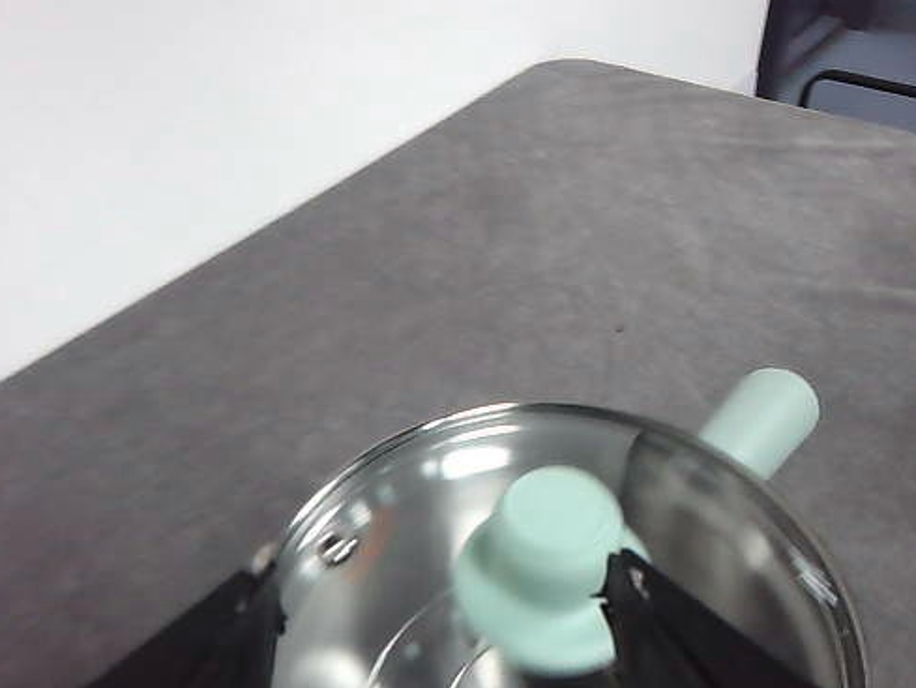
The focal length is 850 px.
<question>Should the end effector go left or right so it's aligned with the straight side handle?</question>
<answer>Right</answer>
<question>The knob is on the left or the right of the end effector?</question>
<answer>Right</answer>
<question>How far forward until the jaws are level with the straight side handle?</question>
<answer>~18.1 centimeters</answer>
